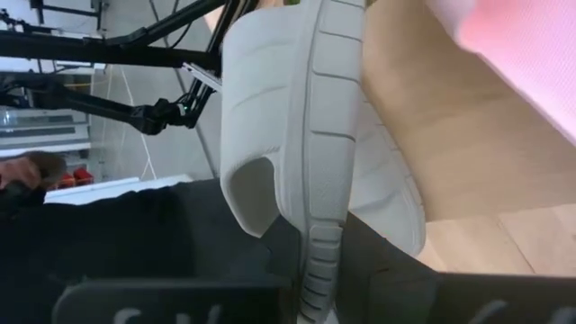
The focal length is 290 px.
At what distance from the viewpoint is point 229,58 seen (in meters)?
0.110

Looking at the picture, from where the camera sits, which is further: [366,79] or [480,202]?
[366,79]

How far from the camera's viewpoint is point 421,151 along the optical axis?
0.247 metres

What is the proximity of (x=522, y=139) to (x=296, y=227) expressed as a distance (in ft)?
0.632

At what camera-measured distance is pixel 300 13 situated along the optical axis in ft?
0.318

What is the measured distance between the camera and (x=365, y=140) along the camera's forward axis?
0.858 ft

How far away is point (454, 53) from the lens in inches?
8.51

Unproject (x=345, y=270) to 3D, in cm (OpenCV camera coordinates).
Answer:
(1.6, 2.8, 7.7)

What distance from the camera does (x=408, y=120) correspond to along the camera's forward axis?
25.1 centimetres

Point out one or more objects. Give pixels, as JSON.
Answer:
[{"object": "band", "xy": [256, 126]}]

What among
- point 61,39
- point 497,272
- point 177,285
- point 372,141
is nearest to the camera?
point 177,285

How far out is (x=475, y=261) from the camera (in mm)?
355

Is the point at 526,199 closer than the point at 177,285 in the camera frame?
No

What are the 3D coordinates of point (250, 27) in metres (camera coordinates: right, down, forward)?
(-0.013, -0.050, 0.107)

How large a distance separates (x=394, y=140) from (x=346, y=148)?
197 mm

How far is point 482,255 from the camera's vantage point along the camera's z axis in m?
0.348

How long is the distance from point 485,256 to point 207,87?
2.423 feet

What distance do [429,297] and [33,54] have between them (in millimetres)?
680
